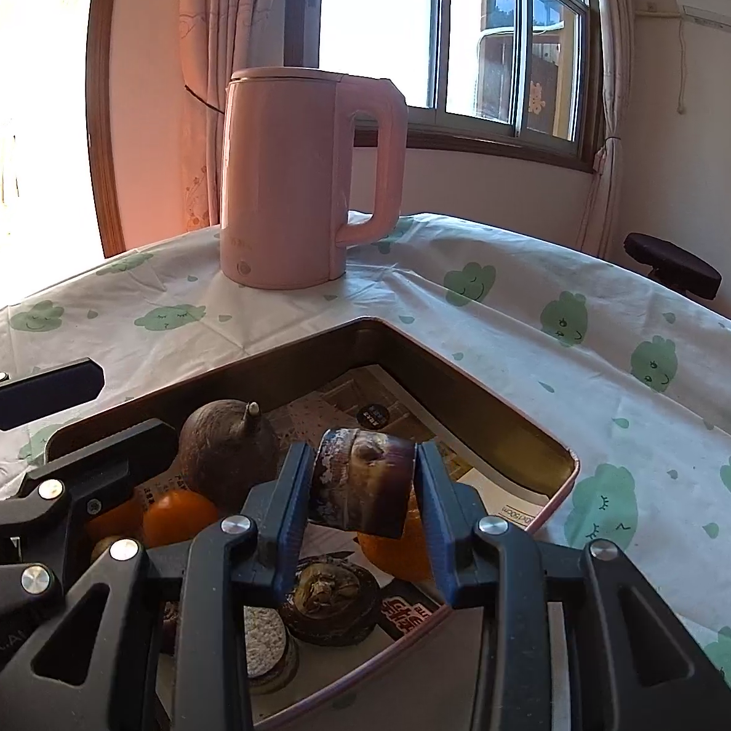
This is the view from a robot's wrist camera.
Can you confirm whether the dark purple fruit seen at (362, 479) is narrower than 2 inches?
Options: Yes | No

Yes

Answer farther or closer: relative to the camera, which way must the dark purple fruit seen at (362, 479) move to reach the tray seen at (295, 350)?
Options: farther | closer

farther

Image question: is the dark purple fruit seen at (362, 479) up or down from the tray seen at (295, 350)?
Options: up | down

down

